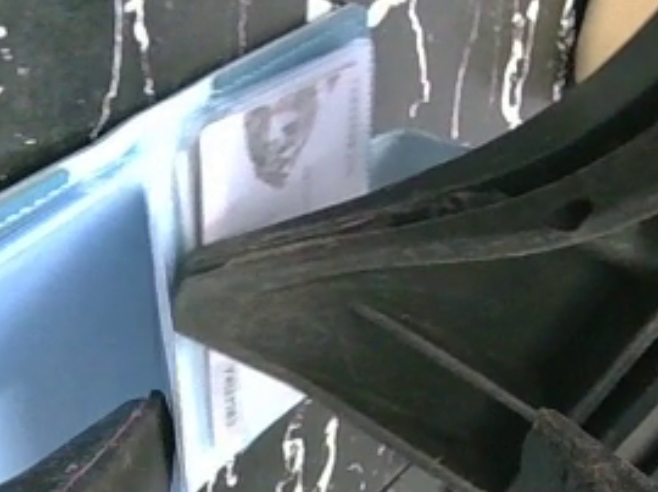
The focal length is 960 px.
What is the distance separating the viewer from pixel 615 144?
0.606ft

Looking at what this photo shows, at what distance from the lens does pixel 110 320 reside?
0.182 m

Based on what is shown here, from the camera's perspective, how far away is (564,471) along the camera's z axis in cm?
11.5

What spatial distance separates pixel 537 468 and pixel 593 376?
0.159 feet

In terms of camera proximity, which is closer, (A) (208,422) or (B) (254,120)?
(B) (254,120)

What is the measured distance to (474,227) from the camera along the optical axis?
0.175m

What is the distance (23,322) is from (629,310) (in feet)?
0.352

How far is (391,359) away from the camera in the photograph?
0.620 feet

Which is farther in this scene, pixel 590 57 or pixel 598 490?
pixel 590 57

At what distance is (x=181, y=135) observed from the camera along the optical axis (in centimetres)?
18.4

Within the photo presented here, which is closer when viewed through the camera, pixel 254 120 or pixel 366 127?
pixel 254 120

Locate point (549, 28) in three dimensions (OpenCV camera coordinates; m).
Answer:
(0.083, -0.081, 0.361)

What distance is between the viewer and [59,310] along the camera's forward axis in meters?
0.169

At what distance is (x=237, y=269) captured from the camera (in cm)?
18.7

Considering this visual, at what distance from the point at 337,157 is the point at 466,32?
0.293 feet

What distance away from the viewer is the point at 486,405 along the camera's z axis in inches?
7.54

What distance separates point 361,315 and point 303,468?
12.3 cm

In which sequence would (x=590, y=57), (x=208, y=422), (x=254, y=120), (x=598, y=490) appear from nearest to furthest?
(x=598, y=490) < (x=254, y=120) < (x=208, y=422) < (x=590, y=57)

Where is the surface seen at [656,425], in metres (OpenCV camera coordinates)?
(0.062, 0.034, 0.176)

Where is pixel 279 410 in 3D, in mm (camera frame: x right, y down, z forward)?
(-13, 44, 253)

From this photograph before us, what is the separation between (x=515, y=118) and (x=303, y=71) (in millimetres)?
169

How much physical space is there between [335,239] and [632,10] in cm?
23.2

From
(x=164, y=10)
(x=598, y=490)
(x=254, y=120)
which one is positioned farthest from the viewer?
(x=254, y=120)
